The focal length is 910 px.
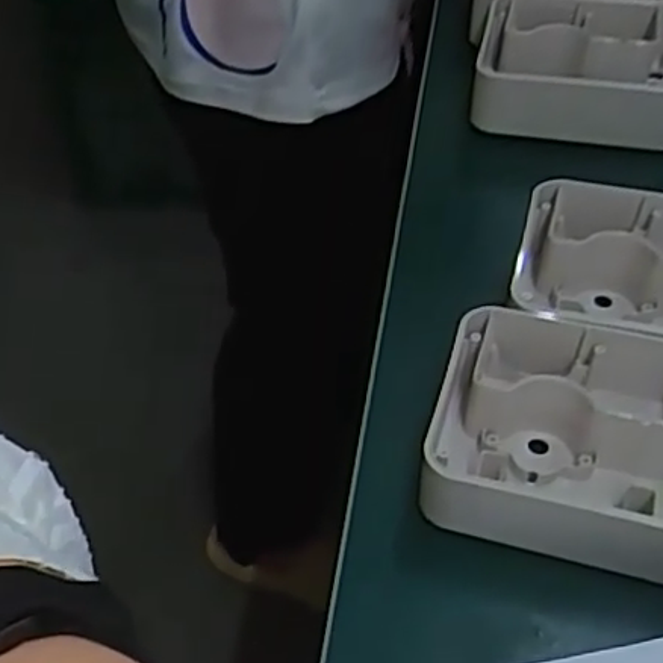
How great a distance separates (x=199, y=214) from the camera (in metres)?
1.749

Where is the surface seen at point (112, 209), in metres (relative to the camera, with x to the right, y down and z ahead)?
(-0.431, -0.239, 1.790)

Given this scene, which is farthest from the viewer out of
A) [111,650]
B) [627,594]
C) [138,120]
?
[138,120]

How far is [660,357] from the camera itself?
1.420ft

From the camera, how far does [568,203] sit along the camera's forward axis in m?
0.482

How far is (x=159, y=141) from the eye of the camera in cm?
169.1

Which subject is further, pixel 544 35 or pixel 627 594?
pixel 544 35

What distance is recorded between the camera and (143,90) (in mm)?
1648

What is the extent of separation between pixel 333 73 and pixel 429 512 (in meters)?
0.364

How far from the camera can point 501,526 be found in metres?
0.370

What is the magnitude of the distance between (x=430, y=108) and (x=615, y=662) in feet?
1.353

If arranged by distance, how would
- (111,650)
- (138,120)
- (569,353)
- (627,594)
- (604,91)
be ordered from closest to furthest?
(111,650) < (627,594) < (569,353) < (604,91) < (138,120)

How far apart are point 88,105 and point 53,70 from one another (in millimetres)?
108

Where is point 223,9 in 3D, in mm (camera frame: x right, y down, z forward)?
(-76, -222, 650)

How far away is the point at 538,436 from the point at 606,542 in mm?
65

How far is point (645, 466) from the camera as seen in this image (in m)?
0.400

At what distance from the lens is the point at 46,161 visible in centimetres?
176.9

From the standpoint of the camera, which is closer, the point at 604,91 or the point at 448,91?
the point at 604,91

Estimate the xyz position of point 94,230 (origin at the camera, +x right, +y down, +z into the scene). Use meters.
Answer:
(-0.469, -0.199, 1.791)

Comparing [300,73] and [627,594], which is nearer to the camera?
[627,594]

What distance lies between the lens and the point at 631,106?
0.560 m

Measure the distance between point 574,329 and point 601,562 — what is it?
10.4 cm
